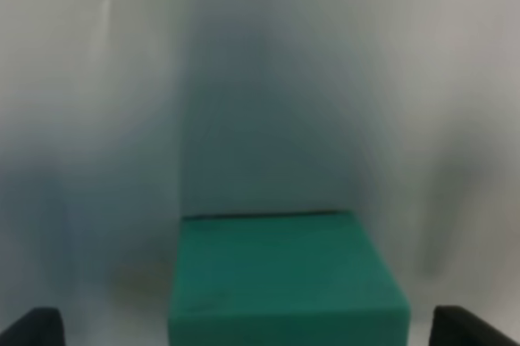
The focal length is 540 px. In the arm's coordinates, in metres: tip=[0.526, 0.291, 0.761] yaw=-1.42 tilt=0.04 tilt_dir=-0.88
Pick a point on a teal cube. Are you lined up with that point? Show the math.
Teal cube: at (283, 306)
Going straight down, the gripper lands at: (253, 325)
Error right in the picture ~ 0.004 m
Error up in the picture ~ 0.021 m
Picture right, in the arm's axes = (cos(yaw), sin(yaw)) = (cos(-1.42), sin(-1.42)) = (0.150, -0.989)
Picture up, in the arm's axes = (-sin(yaw), cos(yaw)) = (0.989, 0.150)
Move = error right * picture right + error up * picture up = 0.004 * (0.150, -0.989) + 0.021 * (0.989, 0.150) = (0.021, -0.001) m
New position = tip + move = (0.526, 0.291) + (0.021, -0.001) = (0.547, 0.290) m
Length of the move = sqrt(0.021**2 + (-0.001)**2) = 0.021 m
Lined up (within 0.02 m)? 0.021 >= 0.02, so no
